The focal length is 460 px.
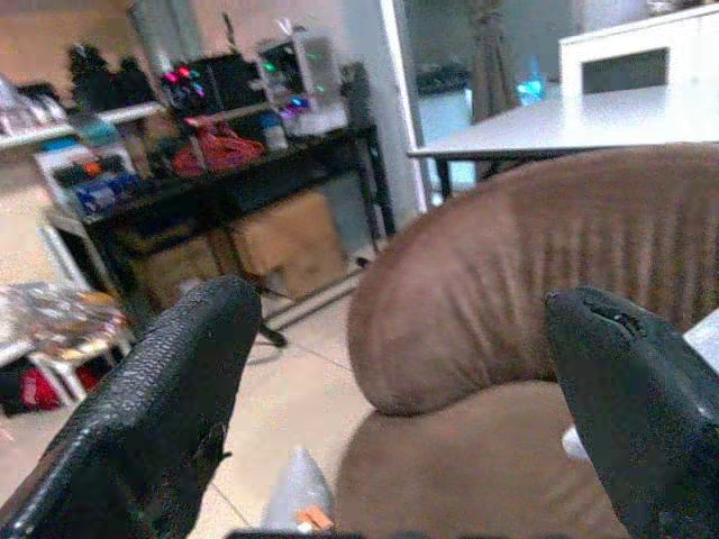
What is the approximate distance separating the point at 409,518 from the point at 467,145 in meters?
0.815

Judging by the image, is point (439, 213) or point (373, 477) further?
point (439, 213)

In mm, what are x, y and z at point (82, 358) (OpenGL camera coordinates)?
(-974, -315, -1588)

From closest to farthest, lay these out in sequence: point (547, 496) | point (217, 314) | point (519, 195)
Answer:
point (217, 314) → point (547, 496) → point (519, 195)

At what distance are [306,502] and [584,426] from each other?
2.256 ft

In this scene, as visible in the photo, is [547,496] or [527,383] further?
[527,383]

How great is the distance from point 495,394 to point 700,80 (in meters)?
1.042

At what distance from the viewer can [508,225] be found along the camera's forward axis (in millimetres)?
784

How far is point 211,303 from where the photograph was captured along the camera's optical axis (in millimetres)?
80

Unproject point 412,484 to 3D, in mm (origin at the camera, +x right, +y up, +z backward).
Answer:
(71, -303, -638)

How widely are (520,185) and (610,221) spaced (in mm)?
160

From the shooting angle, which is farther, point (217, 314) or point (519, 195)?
point (519, 195)

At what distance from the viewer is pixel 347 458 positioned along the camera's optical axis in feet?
2.487

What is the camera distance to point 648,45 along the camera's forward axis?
121.5 centimetres

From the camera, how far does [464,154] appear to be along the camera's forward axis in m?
1.058

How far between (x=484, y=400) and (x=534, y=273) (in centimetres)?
23.3

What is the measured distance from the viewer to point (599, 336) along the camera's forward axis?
0.079 m

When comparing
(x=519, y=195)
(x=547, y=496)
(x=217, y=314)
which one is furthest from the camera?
(x=519, y=195)

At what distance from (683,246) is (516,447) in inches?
14.65

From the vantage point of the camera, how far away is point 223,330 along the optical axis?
0.080 meters

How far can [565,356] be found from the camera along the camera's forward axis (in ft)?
0.308

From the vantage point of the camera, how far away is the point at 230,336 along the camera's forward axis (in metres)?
0.084

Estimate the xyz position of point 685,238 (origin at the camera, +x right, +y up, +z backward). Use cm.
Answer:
(45.8, 4.2, -64.2)
